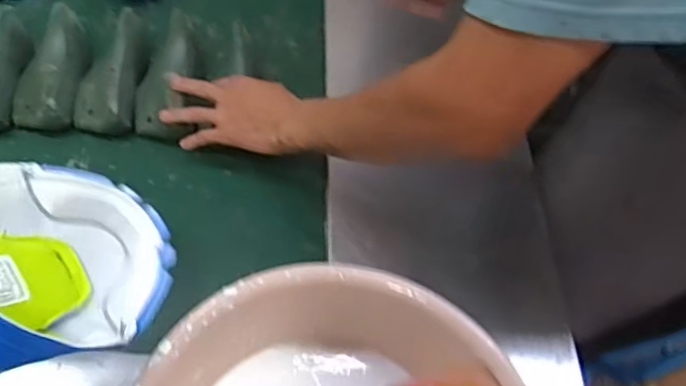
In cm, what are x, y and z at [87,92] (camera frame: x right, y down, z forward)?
(-32.8, -12.9, 73.1)

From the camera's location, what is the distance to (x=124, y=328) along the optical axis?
388 millimetres

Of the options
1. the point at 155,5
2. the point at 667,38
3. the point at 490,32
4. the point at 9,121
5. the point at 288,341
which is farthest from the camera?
the point at 155,5

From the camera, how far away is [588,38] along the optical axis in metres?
0.381

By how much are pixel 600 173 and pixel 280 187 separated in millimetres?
339

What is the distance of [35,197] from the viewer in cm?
40.3

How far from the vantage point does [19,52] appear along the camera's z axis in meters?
0.745

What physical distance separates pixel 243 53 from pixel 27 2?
1.227 ft

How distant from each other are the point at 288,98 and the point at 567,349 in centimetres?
37.6

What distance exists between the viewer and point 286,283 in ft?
1.592

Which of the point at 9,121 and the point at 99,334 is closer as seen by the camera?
the point at 99,334

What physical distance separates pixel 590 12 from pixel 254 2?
613mm

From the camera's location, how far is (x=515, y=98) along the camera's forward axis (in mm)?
412

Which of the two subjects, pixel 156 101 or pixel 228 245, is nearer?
pixel 228 245

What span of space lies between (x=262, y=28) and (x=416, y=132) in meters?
0.477

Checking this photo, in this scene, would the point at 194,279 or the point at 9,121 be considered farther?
the point at 9,121

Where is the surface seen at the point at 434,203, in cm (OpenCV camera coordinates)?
(10.1, 1.3, 70.9)

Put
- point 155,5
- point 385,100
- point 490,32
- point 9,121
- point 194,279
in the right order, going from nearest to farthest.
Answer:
point 490,32 → point 385,100 → point 194,279 → point 9,121 → point 155,5

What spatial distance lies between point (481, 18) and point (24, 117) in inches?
22.41

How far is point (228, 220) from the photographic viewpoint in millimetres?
672

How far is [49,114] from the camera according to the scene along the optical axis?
2.309 feet

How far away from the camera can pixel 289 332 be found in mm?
533

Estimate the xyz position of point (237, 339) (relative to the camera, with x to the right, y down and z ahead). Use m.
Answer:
(-0.091, 0.125, 0.499)
